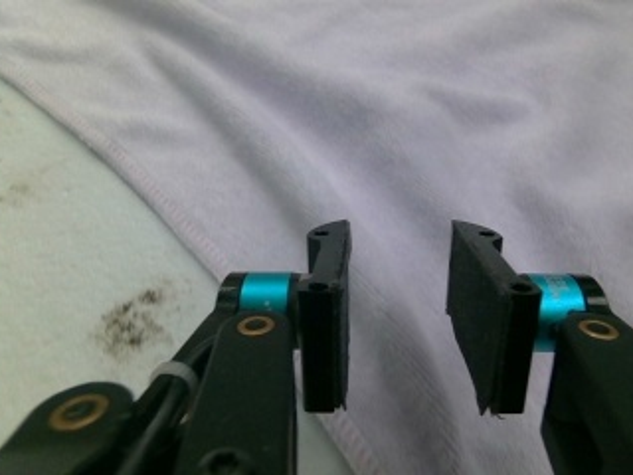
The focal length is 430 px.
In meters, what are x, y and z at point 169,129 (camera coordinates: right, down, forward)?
(-0.058, -0.043, 0.178)

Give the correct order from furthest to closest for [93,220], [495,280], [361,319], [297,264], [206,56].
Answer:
1. [206,56]
2. [93,220]
3. [297,264]
4. [361,319]
5. [495,280]

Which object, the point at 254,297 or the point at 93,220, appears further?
the point at 93,220

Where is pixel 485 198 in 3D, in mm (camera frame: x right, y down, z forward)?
(62, -14, 151)

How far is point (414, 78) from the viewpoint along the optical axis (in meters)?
0.19

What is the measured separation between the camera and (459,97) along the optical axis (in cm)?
18.1

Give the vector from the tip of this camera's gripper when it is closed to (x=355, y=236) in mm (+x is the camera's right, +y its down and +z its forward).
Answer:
(-8, -8, 31)

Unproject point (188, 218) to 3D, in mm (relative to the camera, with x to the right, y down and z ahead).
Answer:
(-43, -6, 153)

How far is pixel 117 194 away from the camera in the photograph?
0.16 metres

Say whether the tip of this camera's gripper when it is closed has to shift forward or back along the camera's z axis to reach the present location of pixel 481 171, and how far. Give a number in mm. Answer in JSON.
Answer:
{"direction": "forward", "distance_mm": 47}

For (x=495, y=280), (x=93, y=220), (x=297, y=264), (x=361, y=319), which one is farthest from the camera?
(x=93, y=220)

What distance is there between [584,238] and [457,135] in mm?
62

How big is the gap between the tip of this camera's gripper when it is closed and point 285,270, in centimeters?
3.6

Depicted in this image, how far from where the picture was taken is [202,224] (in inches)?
5.97

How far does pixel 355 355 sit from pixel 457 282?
0.03 m

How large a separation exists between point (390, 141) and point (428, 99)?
0.101 feet

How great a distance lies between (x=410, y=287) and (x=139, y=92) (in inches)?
5.71

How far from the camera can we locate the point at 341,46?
0.20m

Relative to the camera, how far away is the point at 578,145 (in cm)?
16.4

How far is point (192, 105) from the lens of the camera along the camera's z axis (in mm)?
184

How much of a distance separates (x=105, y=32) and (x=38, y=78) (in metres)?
0.04

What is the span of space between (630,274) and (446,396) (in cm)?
8.5

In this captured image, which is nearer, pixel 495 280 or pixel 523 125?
pixel 495 280

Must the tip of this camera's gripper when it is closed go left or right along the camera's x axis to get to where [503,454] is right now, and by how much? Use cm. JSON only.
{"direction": "right", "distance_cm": 2.0}

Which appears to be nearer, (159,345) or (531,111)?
(159,345)

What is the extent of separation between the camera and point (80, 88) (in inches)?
7.60

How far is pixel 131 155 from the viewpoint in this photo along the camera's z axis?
17.1 centimetres
